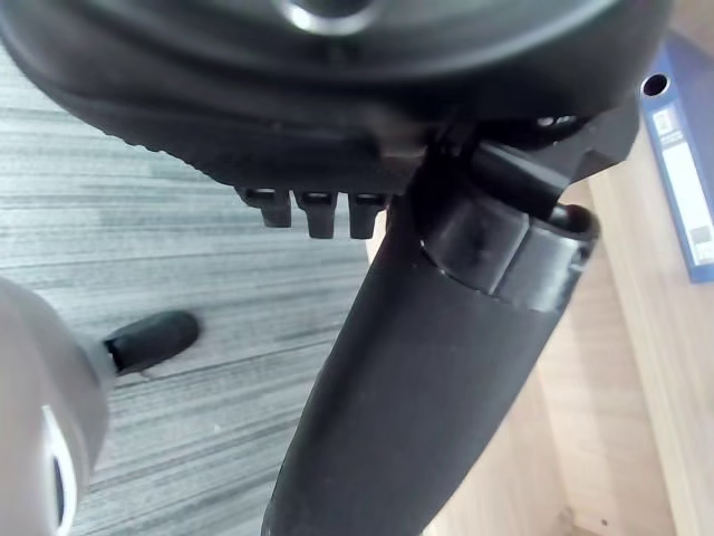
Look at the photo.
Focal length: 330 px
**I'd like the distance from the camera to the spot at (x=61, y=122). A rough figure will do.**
51 cm

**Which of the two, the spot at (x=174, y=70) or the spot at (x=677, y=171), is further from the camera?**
The spot at (x=677, y=171)

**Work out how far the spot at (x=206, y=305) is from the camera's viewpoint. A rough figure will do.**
56 cm

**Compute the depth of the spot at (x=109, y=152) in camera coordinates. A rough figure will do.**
54 cm

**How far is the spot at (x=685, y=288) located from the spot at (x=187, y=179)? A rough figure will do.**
72 cm

